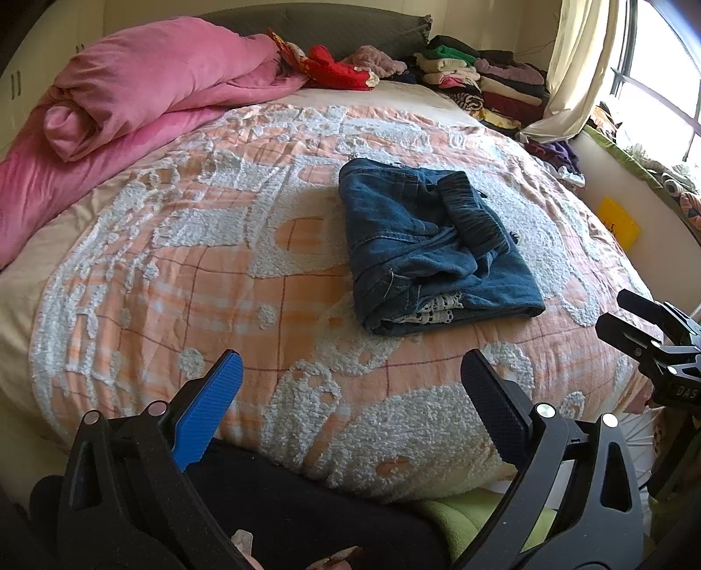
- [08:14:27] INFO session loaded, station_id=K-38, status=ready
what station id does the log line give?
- the station id in the log is K-38.
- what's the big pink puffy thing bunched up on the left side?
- a pink blanket or comforter
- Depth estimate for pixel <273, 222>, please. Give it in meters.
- 0.262 meters
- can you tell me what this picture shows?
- a bed with a patterned cover and a piece of blue denim clothing on it, with piles of clothes and a pink blanket further back and black gripper jaws in the foreground.
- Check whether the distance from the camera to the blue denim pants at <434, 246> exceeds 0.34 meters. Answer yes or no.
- no
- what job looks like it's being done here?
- it looks like clothes are being folded on the bed.
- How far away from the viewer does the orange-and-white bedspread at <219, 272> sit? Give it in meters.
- 0.213 meters
